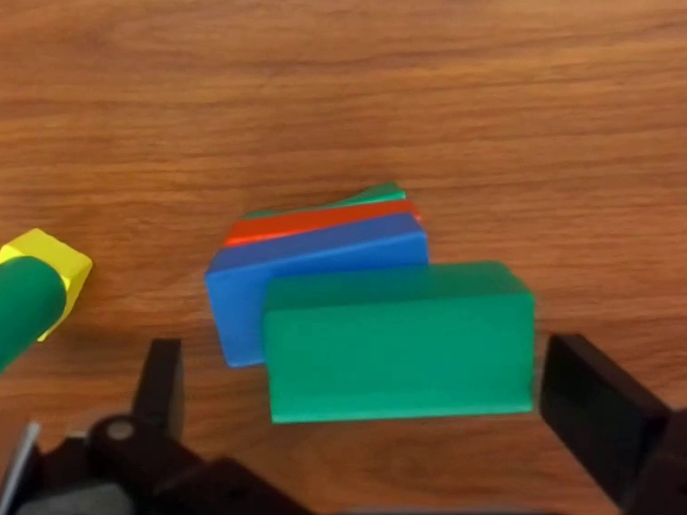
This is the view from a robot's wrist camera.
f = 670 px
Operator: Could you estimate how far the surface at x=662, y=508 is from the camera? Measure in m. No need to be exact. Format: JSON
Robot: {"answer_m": 0.09}
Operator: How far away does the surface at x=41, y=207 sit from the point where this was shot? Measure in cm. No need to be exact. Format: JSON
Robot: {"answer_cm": 28}
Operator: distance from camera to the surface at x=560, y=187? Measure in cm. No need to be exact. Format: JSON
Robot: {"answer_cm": 28}
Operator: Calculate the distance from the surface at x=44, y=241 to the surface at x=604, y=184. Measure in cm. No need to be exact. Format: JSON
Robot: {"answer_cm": 23}
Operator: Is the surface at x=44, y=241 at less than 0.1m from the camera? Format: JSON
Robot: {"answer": false}
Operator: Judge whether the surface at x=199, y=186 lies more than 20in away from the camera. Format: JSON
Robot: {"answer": false}
